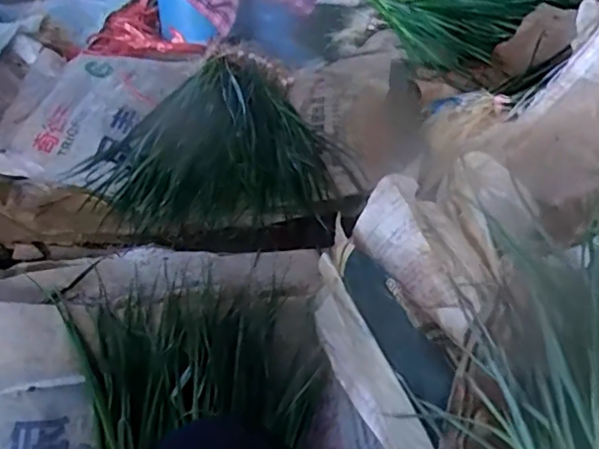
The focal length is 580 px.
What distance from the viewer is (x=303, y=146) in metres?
1.155

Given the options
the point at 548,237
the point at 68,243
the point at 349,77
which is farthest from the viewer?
the point at 349,77

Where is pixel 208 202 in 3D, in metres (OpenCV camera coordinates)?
(-0.169, -0.041, 1.055)

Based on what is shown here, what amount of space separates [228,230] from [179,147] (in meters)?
0.187

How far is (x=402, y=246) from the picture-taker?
716 millimetres

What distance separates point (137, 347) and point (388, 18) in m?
0.999

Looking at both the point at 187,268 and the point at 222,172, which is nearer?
the point at 187,268

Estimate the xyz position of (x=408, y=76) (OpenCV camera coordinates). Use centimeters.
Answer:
(24.1, -32.9, 129.8)

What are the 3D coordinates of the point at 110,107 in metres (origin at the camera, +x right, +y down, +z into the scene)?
(-0.410, -0.255, 1.225)

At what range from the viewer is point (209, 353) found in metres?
0.791

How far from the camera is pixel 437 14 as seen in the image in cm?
143.5

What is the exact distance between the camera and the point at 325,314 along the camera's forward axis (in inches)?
32.16

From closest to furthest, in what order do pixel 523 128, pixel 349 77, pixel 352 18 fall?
pixel 523 128 → pixel 349 77 → pixel 352 18

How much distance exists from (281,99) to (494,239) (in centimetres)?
74.8

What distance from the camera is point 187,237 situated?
3.437 feet

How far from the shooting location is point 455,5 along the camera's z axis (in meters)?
1.466

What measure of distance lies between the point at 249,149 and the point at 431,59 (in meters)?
0.531

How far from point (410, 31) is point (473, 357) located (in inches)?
39.68

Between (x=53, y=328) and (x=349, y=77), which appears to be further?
(x=349, y=77)

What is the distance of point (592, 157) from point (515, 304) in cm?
30.6

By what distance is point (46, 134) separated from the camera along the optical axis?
110.4cm

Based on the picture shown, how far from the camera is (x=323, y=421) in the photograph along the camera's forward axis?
0.759 metres

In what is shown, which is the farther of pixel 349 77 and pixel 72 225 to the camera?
pixel 349 77
